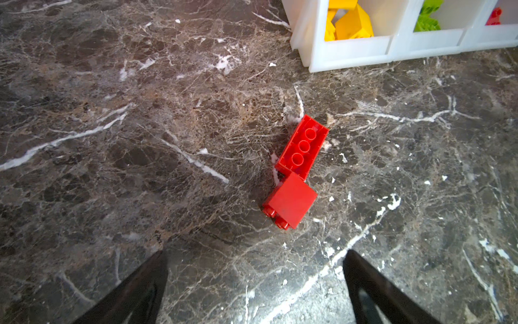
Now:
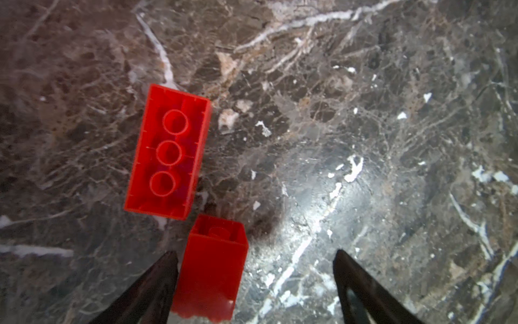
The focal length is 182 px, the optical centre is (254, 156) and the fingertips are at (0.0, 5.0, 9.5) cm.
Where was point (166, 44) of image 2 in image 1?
[304, 101]
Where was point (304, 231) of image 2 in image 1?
[358, 229]
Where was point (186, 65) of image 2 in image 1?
[310, 113]
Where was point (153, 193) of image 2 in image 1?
[292, 162]
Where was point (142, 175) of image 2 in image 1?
[290, 151]
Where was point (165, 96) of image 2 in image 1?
[309, 121]
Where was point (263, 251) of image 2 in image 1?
[330, 230]
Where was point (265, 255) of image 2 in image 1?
[331, 233]
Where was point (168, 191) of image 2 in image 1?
[299, 163]
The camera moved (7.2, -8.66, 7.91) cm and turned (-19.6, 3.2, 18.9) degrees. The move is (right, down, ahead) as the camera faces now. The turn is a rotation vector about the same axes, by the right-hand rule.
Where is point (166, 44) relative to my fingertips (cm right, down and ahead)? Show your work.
Same point in image 1: (304, 101)
Lens distortion: small
Corrected for the turn = (304, 101) rotated by (19.6, -3.2, -18.9) degrees = (266, 9)
Shift in x = 266 - 166 = 100 px
Pixels from centre = 266 - 254 = 12 px
Depth = (focal length * move right - pixels from centre * move ahead) / shift = (182 * 7.2 - 12 * 7.91) / 100 = (1310.4 - 94.92) / 100 = 1215.48 / 100 = 12.2 cm
Right of the camera ≈ -5.9 cm
Down from the camera ≈ -7.1 cm
Offset = (right, down, depth) - fingertips = (-5.9, -7.1, 12.2) - (0.0, 5.0, 9.5) = (-5.9, -12.1, 2.7) cm
Would the fingertips close on that exact spot? no
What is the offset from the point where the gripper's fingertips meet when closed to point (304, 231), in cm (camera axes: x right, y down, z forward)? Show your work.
Same point in image 1: (358, 229)
Lens distortion: small
Corrected for the turn = (358, 229) rotated by (19.6, -3.2, -18.9) degrees = (348, 131)
Shift in y = 131 - 231 = -100 px
Pixels from centre = 131 - 156 = -25 px
Depth = (focal length * move down - pixels from centre * move ahead) / shift = (182 * (-8.66) - (-25) * 7.91) / (-100) = (-1576.12 - (-197.75)) / (-100) = -1378.37 / (-100) = 13.8 cm
Right of the camera ≈ 3.8 cm
Down from the camera ≈ 5.3 cm
Offset = (right, down, depth) - fingertips = (3.8, 5.3, 13.8) - (0.0, 5.0, 9.5) = (3.8, 0.3, 4.3) cm
Would the fingertips close on that exact spot? no
